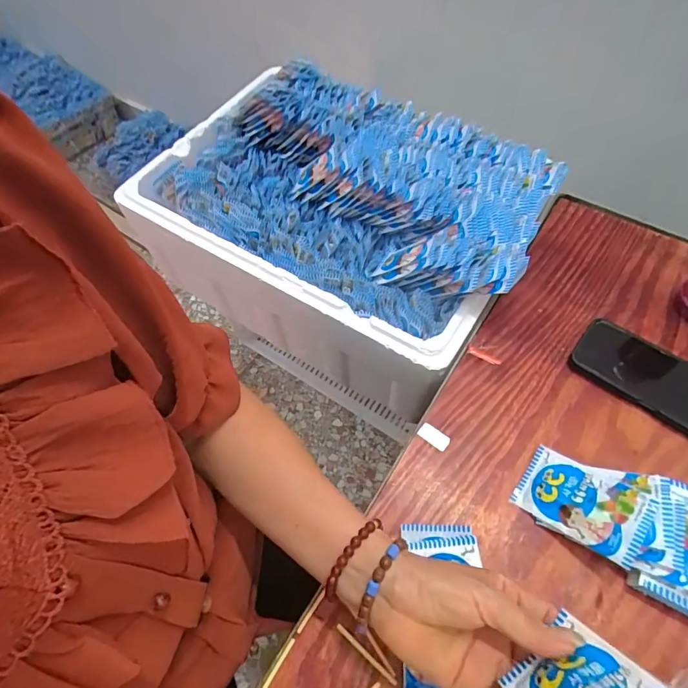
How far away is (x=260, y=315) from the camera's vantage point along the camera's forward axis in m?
0.654

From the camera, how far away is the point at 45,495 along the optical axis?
0.619 feet

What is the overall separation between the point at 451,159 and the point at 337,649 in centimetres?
61.1

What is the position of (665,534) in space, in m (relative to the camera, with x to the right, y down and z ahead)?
(0.270, 0.160, 0.345)

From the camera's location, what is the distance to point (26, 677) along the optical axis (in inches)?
6.99

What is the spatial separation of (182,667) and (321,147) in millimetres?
676

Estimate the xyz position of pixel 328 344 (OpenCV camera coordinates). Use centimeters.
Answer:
(-2.2, 0.1, 59.1)

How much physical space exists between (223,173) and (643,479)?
2.281ft

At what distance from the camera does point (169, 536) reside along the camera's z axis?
0.738ft

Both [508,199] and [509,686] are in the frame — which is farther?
[508,199]

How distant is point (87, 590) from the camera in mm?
222

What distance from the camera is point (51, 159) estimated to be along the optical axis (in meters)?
0.183

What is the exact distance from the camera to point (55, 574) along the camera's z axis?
0.648 ft

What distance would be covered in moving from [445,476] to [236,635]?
0.805 feet

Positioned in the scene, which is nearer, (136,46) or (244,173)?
(244,173)

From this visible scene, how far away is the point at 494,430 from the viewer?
1.455 ft

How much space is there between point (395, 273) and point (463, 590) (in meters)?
0.372

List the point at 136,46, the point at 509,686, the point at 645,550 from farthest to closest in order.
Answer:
the point at 136,46, the point at 645,550, the point at 509,686

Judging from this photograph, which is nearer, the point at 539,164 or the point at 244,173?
the point at 539,164

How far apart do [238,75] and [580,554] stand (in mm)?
1092

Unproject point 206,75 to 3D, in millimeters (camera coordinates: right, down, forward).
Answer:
(-336, -655, 1003)

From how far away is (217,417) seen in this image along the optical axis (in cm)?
33.8

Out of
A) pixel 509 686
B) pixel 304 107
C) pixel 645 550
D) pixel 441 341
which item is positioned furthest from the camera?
pixel 304 107
